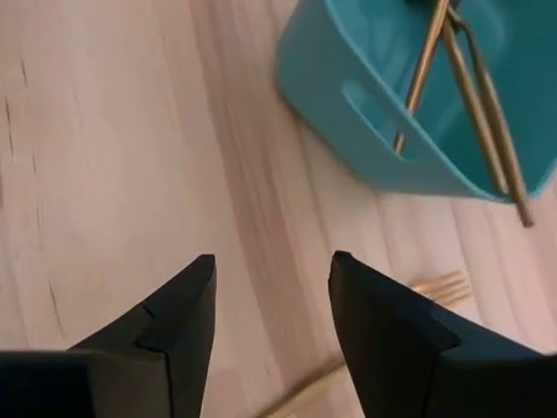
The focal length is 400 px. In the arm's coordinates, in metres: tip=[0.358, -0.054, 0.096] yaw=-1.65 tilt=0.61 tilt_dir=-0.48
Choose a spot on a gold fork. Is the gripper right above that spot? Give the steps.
Gold fork: pixel (438, 288)
Going straight down, the gripper lands at: (207, 272)
Error right in the picture ≈ 0.146 m
Error up in the picture ≈ -0.010 m
Picture right, in the arm's axes = (cos(yaw), sin(yaw)) = (cos(-1.65), sin(-1.65)) = (-0.079, -0.997)
Picture up, in the arm's axes = (-sin(yaw), cos(yaw)) = (0.997, -0.079)
Move = error right × picture right + error up × picture up = 0.146 × (-0.079, -0.997) + (-0.010) × (0.997, -0.079) = (-0.022, -0.145) m
Goal = tip + move = (0.358, -0.054) + (-0.022, -0.145) = (0.336, -0.199) m
Length of the move = √((-0.022)² + (-0.145)²) = 0.147 m
Lined up (within 0.02 m)? 0.147 ≥ 0.02, so no
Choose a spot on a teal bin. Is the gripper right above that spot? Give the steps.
Teal bin: pixel (403, 112)
Going straight down, the gripper lands at: (207, 272)
Error right in the picture ≈ 0.063 m
Error up in the picture ≈ 0.062 m
Picture right, in the arm's axes = (cos(yaw), sin(yaw)) = (cos(-1.65), sin(-1.65)) = (-0.079, -0.997)
Picture up, in the arm's axes = (-sin(yaw), cos(yaw)) = (0.997, -0.079)
Move = error right × picture right + error up × picture up = 0.063 × (-0.079, -0.997) + 0.062 × (0.997, -0.079) = (0.057, -0.068) m
Goal = tip + move = (0.358, -0.054) + (0.057, -0.068) = (0.415, -0.122) m
Length of the move = √(0.057² + (-0.068)²) = 0.089 m
Lined up (within 0.02 m)? 0.089 ≥ 0.02, so no
